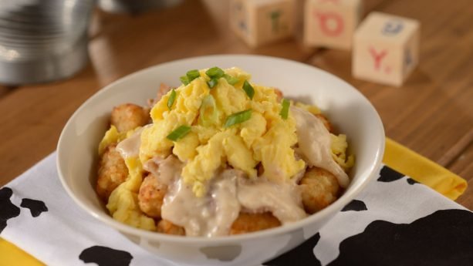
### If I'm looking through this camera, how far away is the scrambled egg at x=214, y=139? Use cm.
51.2 centimeters

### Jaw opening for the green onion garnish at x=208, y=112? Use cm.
1.0 centimeters

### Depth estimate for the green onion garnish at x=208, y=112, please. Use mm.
520 millimeters

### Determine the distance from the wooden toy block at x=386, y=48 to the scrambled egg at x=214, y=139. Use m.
0.246 meters

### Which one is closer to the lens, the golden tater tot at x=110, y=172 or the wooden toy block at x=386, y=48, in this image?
the golden tater tot

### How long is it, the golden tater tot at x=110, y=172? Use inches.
1.2 inches

